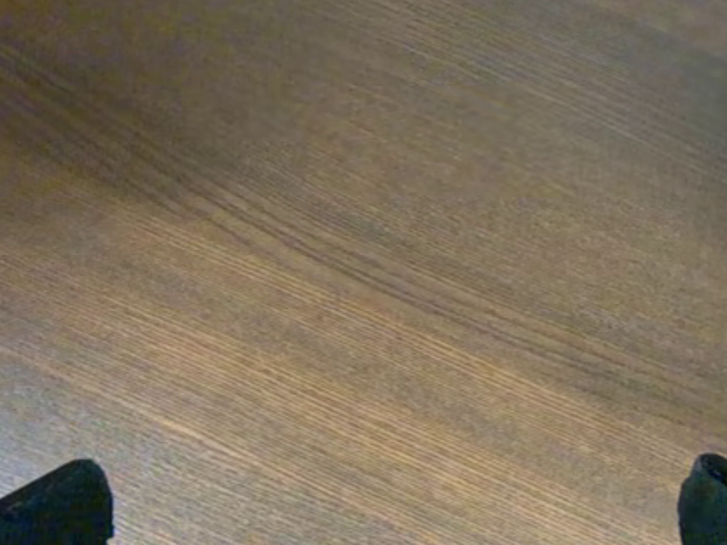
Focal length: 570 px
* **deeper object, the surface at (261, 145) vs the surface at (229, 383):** the surface at (261, 145)
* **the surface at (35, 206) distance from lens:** 12.7in
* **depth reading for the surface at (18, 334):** 11.6in
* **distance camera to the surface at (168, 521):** 10.5in
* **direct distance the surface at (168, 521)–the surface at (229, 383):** 2.7in
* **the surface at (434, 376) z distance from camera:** 11.7in
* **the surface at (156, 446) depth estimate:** 11.0in
